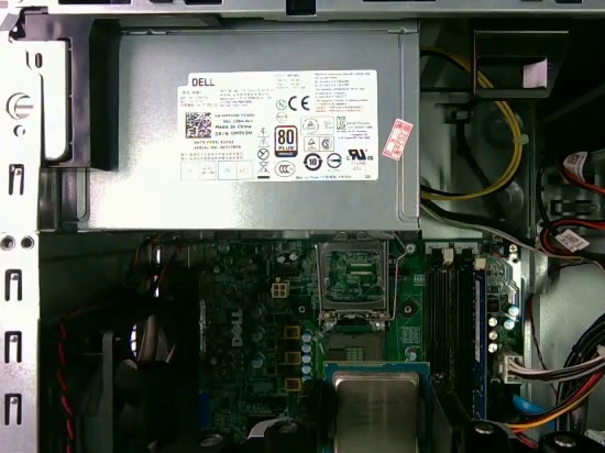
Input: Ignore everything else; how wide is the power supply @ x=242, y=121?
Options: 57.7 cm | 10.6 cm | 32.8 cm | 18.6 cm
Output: 10.6 cm
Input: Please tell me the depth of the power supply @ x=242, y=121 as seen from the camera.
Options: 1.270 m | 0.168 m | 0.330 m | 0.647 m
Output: 0.168 m
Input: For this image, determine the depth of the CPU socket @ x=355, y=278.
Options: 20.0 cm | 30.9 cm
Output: 30.9 cm
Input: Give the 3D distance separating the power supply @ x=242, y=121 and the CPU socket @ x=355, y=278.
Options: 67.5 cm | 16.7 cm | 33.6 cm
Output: 16.7 cm
